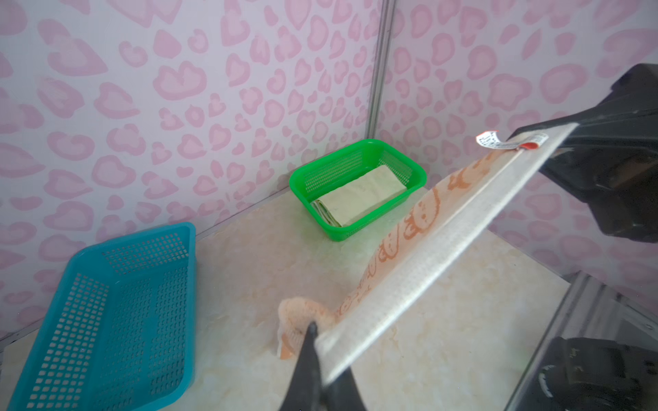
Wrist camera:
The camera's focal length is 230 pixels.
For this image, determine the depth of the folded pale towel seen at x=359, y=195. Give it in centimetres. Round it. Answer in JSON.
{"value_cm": 70}
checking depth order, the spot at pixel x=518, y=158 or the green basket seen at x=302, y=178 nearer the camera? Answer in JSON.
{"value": "spot at pixel x=518, y=158"}
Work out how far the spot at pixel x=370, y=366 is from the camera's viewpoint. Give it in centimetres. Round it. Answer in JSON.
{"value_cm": 46}
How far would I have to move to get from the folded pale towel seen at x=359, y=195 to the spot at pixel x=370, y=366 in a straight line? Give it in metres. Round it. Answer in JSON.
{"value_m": 0.41}
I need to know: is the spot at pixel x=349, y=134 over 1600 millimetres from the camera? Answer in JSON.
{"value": false}
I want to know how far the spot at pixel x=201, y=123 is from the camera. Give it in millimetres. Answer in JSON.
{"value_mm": 545}
